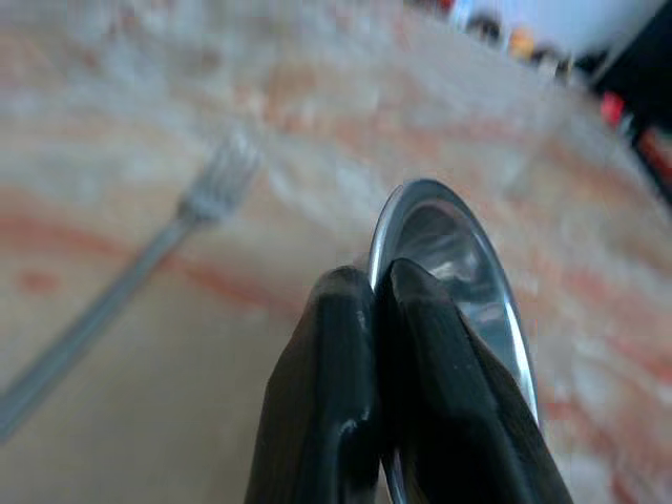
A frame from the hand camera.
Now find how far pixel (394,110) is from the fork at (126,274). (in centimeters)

27.9

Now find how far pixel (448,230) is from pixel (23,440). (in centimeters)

15.4

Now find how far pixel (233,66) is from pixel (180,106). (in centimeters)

8.2

